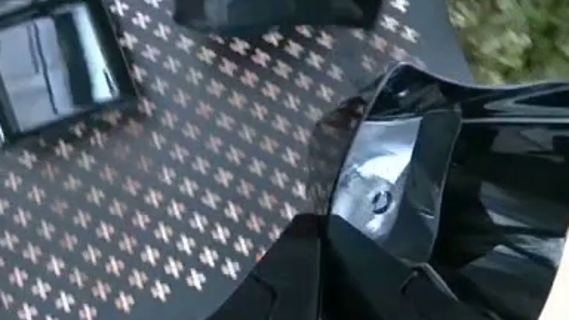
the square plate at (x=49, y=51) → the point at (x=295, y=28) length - 110 millimetres.
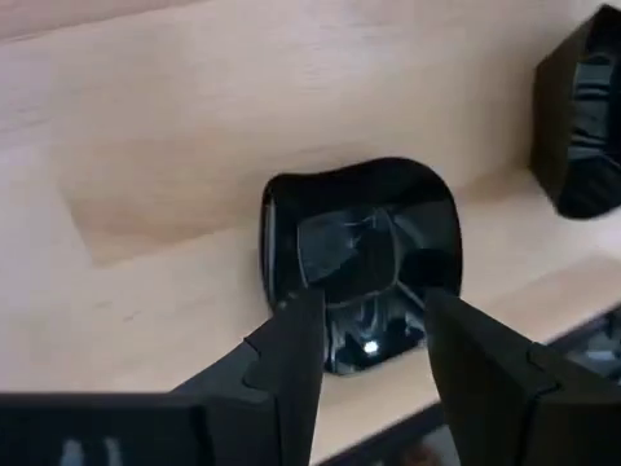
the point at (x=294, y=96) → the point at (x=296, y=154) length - 21 millimetres.
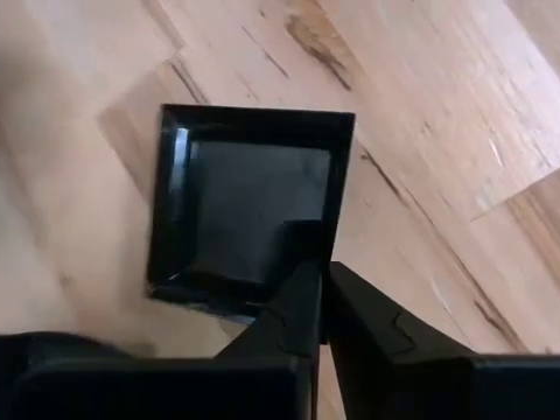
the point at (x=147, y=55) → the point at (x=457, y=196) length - 116 millimetres.
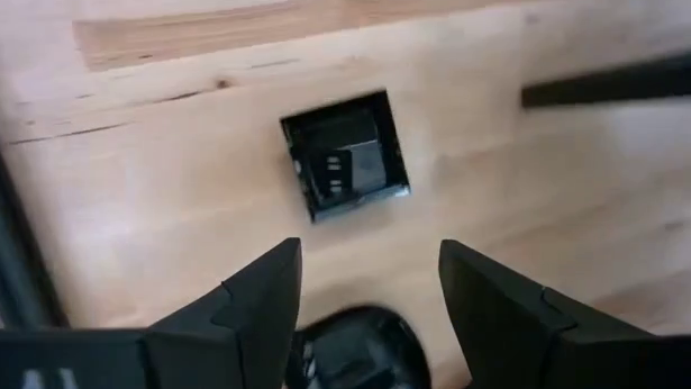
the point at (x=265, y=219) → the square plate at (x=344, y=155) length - 60 millimetres.
